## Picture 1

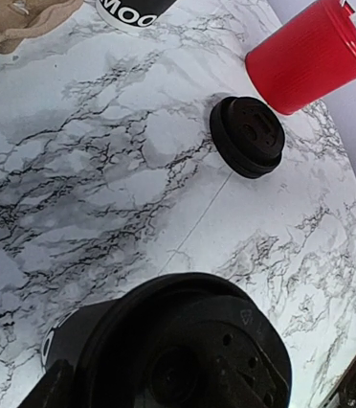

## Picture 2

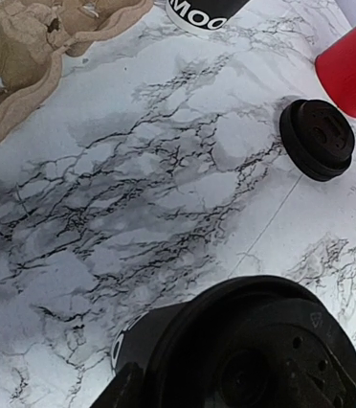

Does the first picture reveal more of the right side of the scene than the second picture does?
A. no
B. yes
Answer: B
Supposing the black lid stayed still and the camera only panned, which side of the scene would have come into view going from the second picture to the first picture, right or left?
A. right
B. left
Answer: A
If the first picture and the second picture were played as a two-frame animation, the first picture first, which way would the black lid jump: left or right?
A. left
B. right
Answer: B
